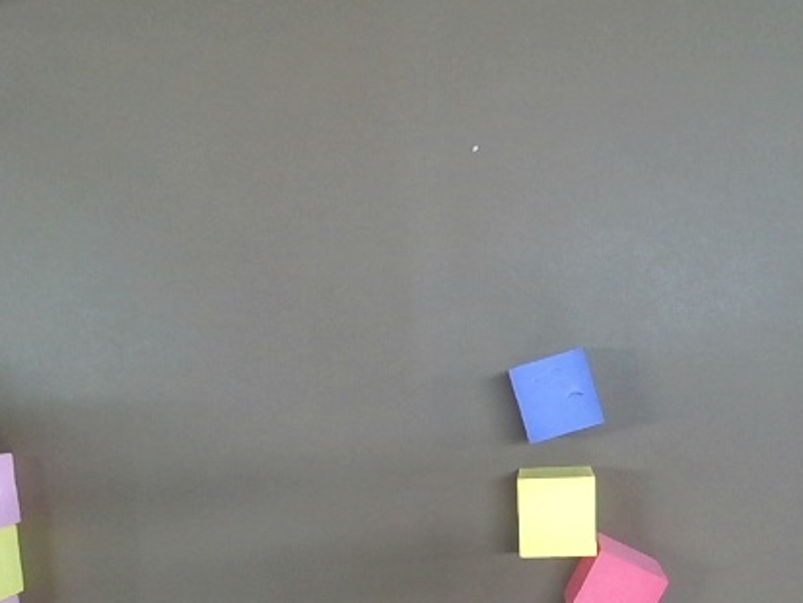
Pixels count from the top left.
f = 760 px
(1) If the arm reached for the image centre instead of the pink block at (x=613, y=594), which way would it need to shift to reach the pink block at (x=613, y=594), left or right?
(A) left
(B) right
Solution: B
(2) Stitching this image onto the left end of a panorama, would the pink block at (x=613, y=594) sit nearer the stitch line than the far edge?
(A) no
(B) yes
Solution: B
